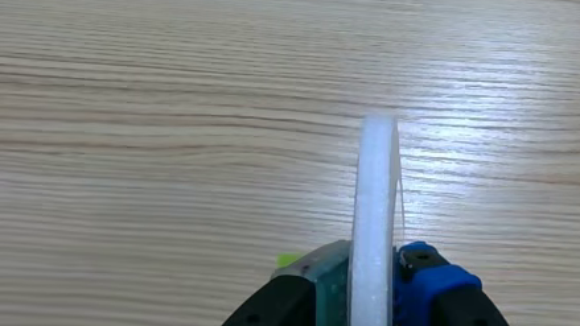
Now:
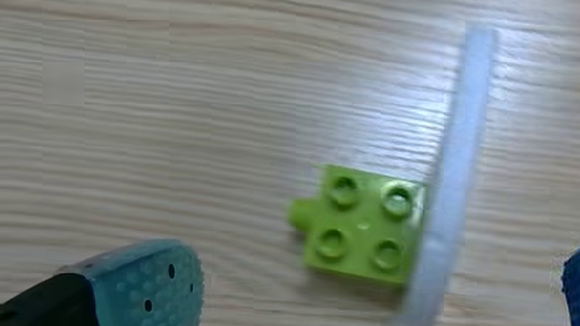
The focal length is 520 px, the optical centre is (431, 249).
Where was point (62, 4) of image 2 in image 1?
[58, 136]
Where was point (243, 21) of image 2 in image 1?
[224, 140]
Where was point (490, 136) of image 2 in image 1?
[459, 231]
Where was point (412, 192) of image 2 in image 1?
moved
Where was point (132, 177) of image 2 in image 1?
[124, 294]
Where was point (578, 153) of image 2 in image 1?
[543, 241]
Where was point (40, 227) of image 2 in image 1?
out of view
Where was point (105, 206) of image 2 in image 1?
[98, 323]
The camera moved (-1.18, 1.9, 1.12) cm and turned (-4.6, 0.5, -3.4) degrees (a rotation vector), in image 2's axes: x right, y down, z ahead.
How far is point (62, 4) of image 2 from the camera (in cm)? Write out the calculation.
Match in image 1: (58, 136)
Lens distortion: too large to triangulate
Estimated depth ≈ 17.9 cm
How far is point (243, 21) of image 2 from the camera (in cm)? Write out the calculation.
Match in image 1: (224, 140)
Lens distortion: small
With the camera's turn undone = (224, 140) rotated by (4.6, -0.5, 3.4) degrees = (222, 82)
Disparity in y = 82 - 21 = 61 px
Pixels from centre = 82 - 249 = -167 px
Depth = (focal length × move down - pixels from centre × move ahead) / disparity = (520 × 1.9 - (-167) × 1.12) / 61 = (988 - (-187.04)) / 61 = 1175.04 / 61 = 19.3 cm
